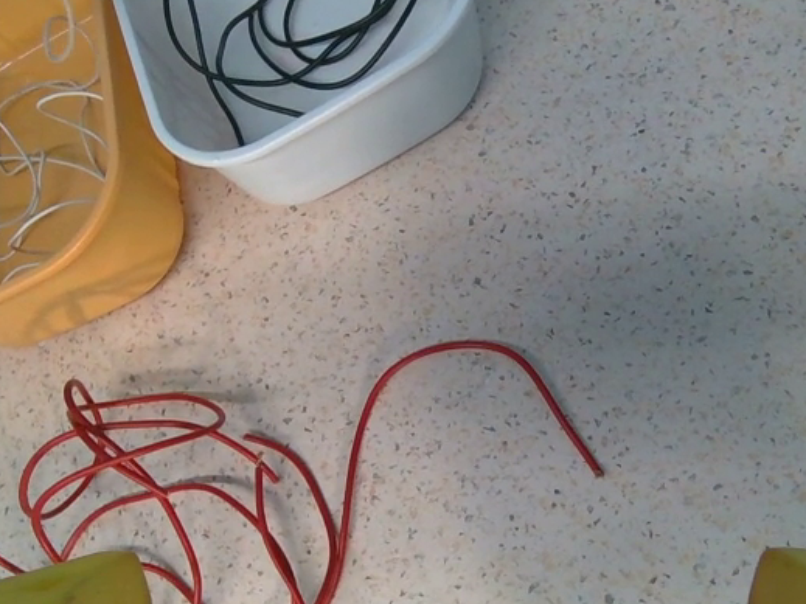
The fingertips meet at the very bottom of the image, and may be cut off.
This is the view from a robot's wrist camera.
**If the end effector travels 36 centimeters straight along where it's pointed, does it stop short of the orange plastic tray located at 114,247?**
no

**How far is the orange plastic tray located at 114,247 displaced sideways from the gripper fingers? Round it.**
Roughly 0.15 meters to the left.

